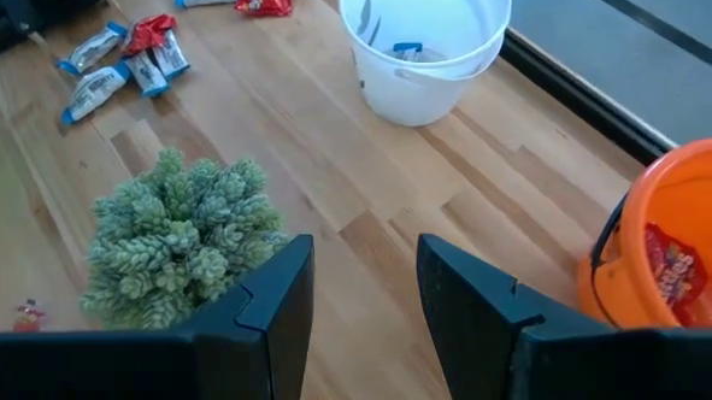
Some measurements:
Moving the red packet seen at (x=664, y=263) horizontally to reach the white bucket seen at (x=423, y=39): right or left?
left
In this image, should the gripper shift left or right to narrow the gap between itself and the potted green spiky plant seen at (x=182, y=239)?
left
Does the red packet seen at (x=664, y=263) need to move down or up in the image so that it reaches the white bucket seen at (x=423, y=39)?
up
